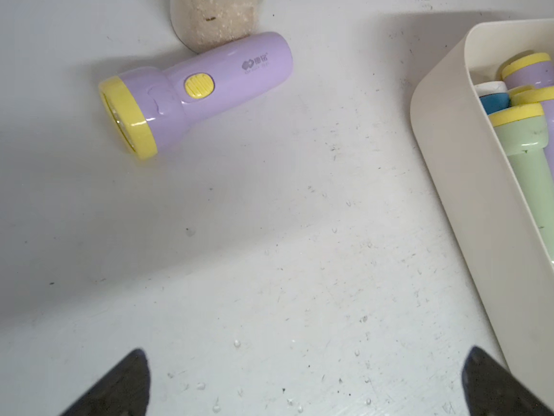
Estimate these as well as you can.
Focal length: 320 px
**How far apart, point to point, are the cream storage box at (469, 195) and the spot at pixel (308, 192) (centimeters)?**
12.6 cm.

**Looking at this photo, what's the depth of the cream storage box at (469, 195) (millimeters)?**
241 mm.

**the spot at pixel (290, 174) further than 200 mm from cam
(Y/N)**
Y.

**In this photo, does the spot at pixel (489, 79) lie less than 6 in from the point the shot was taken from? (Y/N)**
N.

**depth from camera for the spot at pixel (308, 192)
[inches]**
9.6 in.

